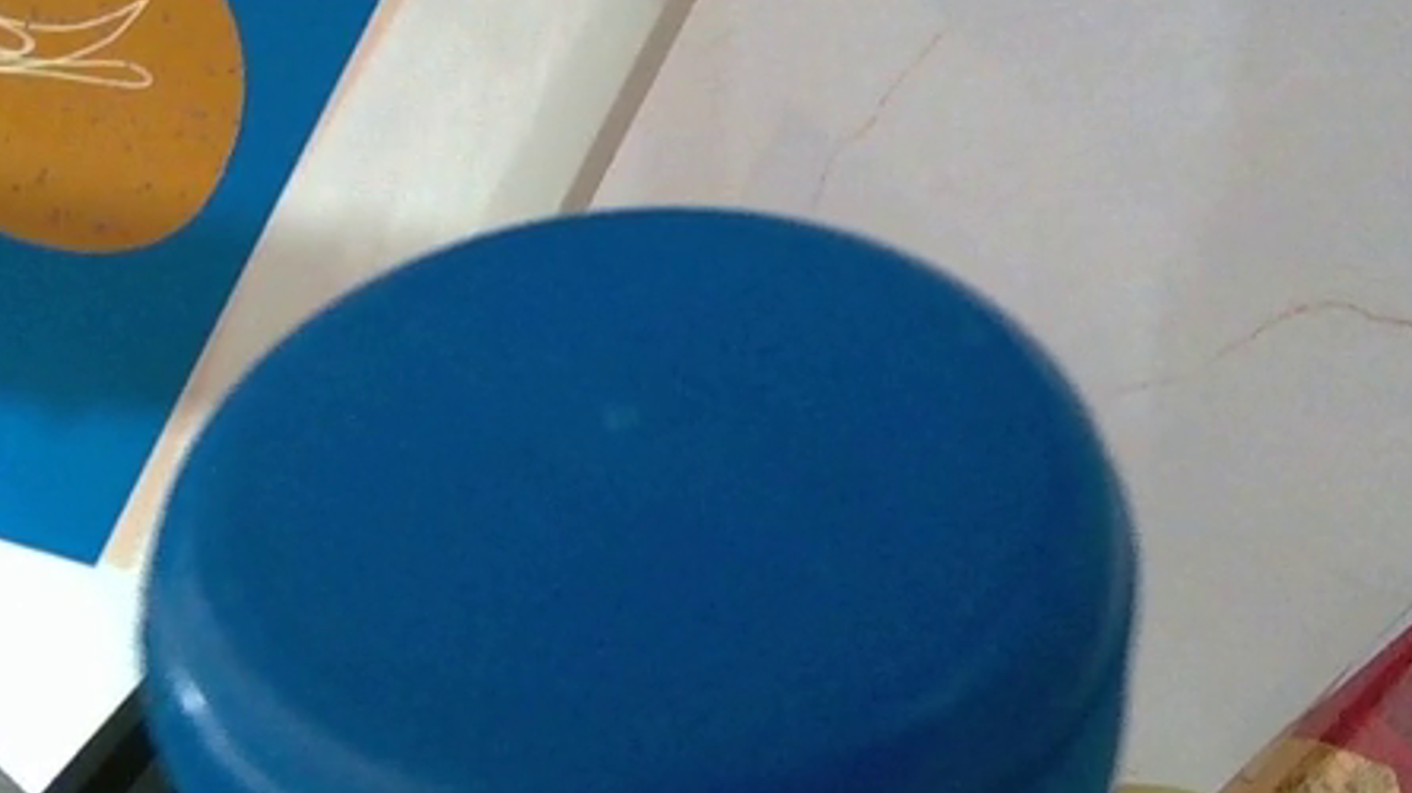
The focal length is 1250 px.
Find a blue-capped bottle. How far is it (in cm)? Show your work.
Position in the image: (636, 601)
Edge pixels: (147, 689), (1124, 689)
Span in pixels = 1124 - 147 = 977 px
Actual span ≈ 4.6 cm
Depth = focal length × actual span / span in pixels = 1250 × 4.6 / 977 = 5.9 cm
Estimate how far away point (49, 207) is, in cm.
58.6
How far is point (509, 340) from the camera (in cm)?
6.9
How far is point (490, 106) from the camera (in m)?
0.684
